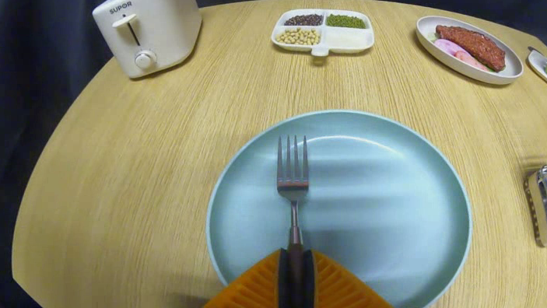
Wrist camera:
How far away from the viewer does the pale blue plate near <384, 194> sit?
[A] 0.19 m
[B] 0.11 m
A
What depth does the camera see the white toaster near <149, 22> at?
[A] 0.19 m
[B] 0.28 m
B
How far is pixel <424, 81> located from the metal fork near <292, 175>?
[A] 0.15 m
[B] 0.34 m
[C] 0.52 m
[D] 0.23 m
D
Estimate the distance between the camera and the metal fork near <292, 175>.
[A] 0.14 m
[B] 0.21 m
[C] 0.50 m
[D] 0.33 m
B
